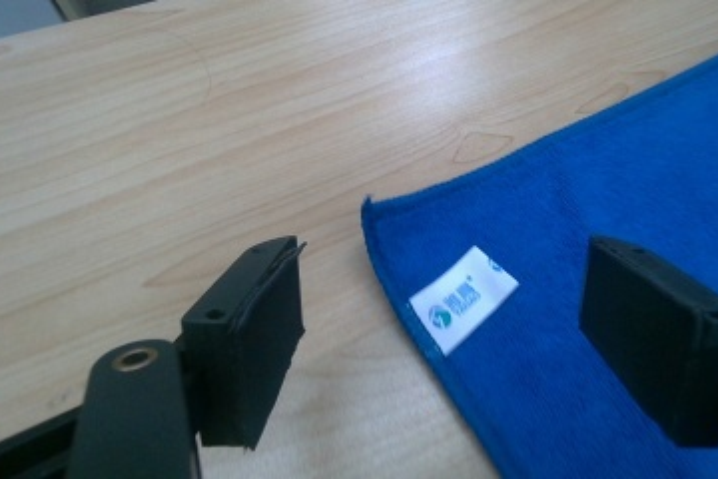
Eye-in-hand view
If this photo were mirrored left to right, would the part of the blue cloth at (681, 174) end up on the left half?
=> yes
Going by the picture, should the blue cloth at (681, 174) be shifted left or right to make it more off-centre?
=> right
